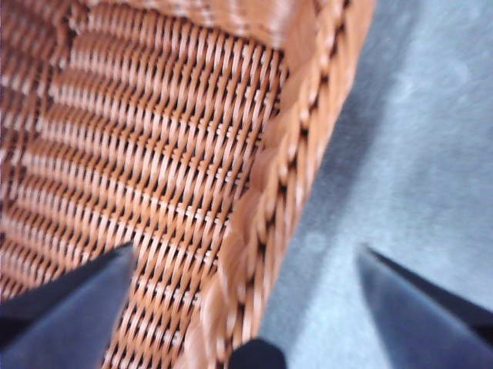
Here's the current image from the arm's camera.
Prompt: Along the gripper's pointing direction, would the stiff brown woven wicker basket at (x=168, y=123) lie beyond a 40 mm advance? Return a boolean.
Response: True

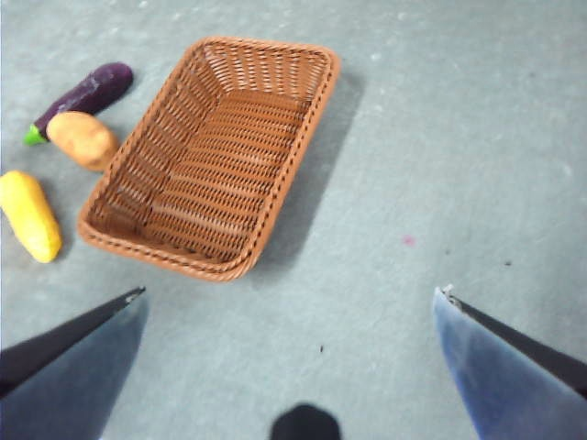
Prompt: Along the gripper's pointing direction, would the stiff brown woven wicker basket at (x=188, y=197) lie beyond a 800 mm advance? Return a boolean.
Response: False

